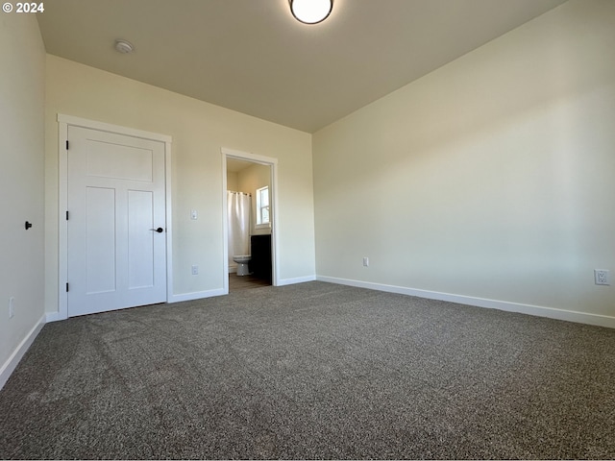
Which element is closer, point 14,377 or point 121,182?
point 14,377

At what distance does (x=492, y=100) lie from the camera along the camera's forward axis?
7.98 feet

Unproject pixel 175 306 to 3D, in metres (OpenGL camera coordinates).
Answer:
(-1.43, -0.83, -2.82)

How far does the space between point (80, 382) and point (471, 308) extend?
2923 millimetres

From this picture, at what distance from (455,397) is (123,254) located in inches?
122

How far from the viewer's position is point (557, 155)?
2088 mm

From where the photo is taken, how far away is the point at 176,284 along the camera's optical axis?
307 centimetres

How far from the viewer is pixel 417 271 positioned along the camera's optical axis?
3045mm

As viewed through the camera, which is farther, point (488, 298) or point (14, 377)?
point (488, 298)

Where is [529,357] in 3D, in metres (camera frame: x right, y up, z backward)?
(1.24, -0.71, -1.46)

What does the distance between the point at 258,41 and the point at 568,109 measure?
8.63 feet

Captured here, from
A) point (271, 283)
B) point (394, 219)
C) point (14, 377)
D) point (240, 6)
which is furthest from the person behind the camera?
point (271, 283)

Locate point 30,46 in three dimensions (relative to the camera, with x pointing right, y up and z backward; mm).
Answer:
(-2027, 1346, -1906)

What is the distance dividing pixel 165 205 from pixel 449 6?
3.27m

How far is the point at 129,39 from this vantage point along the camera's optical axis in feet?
7.57

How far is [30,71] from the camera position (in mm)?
1902

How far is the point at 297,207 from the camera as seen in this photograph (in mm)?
4273

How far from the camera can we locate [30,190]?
1901 mm

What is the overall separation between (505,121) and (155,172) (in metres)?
3.60

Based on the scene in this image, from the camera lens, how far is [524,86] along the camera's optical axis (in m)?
2.25

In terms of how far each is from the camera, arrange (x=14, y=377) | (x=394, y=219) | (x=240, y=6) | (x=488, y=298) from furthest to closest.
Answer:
(x=394, y=219) > (x=488, y=298) > (x=240, y=6) > (x=14, y=377)

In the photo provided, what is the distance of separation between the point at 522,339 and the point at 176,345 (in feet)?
7.53

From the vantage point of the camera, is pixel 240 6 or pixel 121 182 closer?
pixel 240 6
